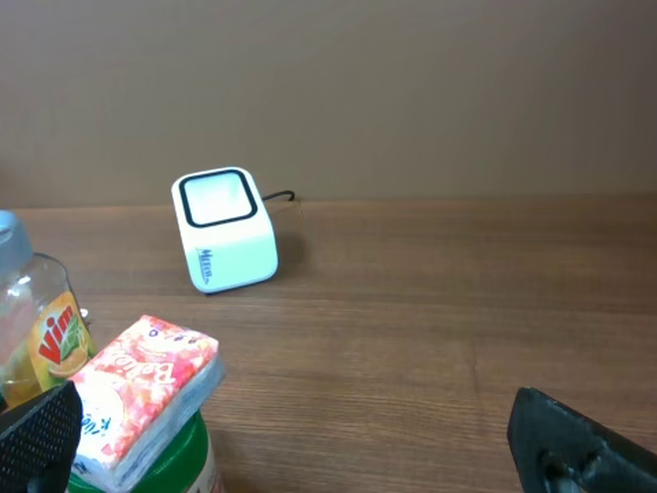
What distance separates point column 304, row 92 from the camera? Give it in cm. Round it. 55 cm
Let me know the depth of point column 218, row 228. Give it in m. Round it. 0.42 m
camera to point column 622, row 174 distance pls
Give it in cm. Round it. 58 cm
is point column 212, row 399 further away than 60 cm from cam no
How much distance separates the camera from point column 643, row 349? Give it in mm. 347 mm
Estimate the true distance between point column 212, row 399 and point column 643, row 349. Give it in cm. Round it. 32 cm
